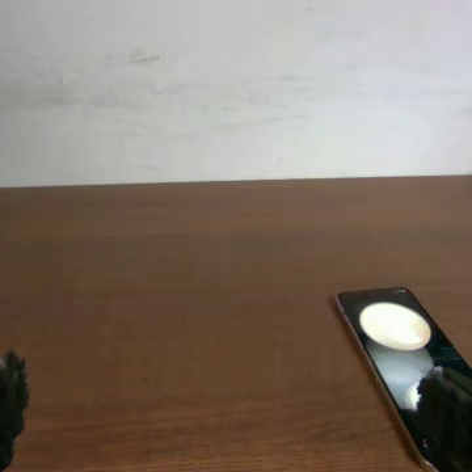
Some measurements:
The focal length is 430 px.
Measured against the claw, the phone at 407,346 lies right.
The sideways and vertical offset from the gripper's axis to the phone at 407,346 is 5.3in right and 5.8in down.
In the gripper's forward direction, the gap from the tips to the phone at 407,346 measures 7.3in.
